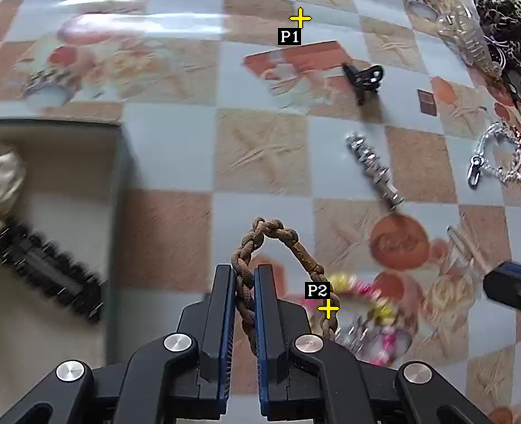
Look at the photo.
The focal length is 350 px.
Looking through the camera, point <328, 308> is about 0.126 m away.
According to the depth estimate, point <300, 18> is 0.275 m from the camera.
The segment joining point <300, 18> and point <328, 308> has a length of 0.257 m.
